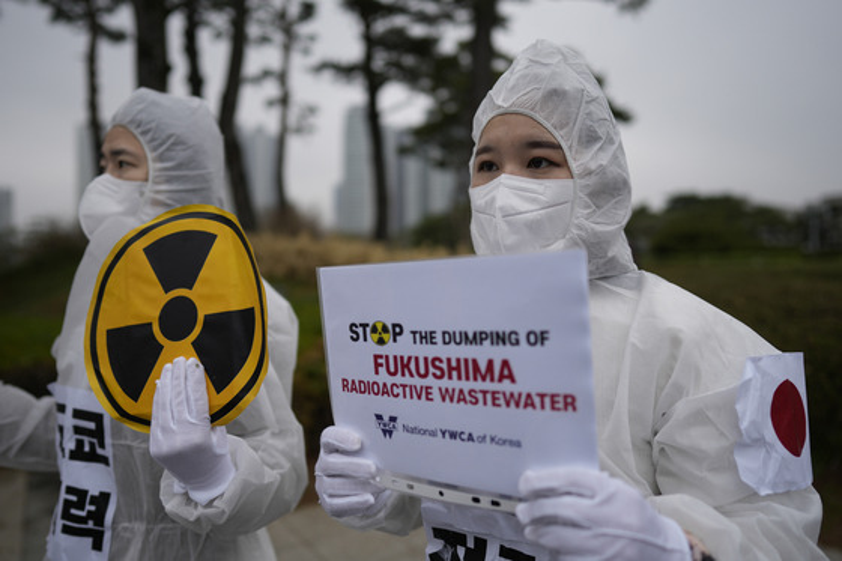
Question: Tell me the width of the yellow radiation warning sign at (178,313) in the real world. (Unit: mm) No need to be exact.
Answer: I'd estimate 292 mm.

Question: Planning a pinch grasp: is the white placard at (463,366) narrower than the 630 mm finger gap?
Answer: yes

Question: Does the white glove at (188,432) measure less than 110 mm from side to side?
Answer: yes

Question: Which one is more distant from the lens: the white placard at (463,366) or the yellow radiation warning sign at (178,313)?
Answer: The yellow radiation warning sign lies farther out.

